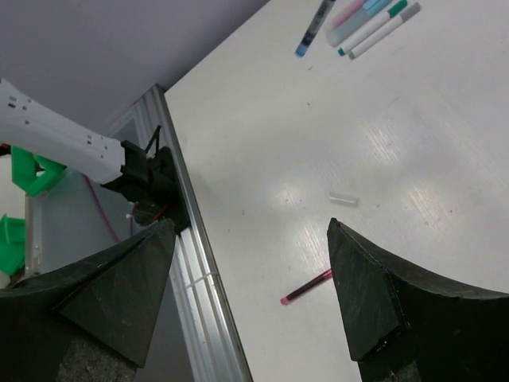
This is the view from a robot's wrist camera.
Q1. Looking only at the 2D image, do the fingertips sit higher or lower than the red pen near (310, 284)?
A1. higher

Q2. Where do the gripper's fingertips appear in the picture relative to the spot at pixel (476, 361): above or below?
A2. above

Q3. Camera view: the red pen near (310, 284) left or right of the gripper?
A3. right

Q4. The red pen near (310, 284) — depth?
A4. 447 mm

